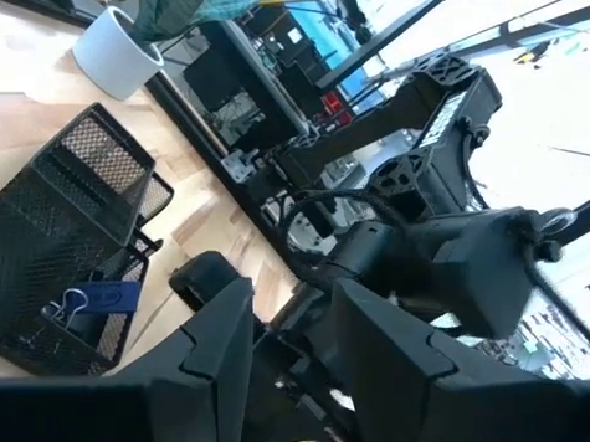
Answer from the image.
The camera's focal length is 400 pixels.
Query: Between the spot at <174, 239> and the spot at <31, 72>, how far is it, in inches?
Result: 8.8
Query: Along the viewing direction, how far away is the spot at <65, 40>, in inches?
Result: 19.4
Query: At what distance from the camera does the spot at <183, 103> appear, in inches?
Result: 27.2
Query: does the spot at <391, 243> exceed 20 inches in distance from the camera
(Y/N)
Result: N
